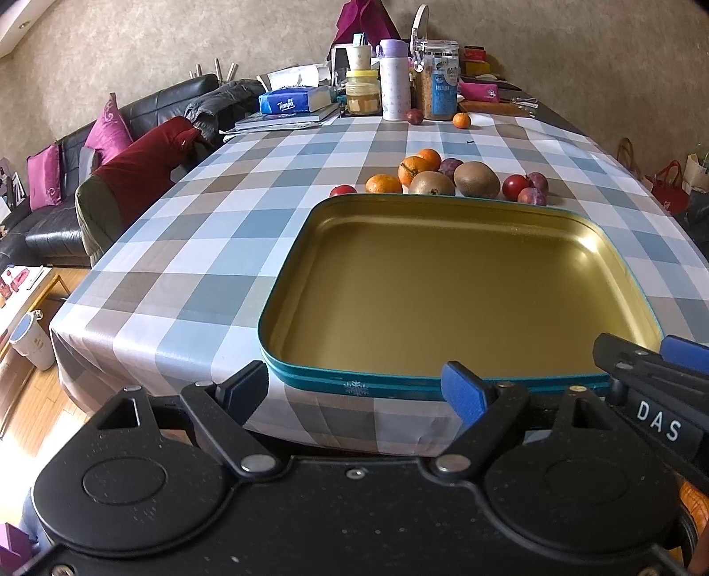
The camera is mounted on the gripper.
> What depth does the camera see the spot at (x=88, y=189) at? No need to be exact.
Roughly 41 cm.
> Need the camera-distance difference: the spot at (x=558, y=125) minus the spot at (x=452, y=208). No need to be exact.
The spot at (x=558, y=125) is farther by 35 cm.
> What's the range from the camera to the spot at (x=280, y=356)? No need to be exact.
24 cm or so.
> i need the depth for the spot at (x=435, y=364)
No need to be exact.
Its depth is about 22 cm.
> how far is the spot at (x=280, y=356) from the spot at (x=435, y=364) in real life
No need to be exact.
11 cm
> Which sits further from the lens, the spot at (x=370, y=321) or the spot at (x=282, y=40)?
My answer is the spot at (x=282, y=40).
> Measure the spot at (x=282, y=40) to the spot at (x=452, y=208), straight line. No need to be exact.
~180 cm
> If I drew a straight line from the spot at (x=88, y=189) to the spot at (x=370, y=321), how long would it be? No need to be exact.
Around 54 cm, point to point.
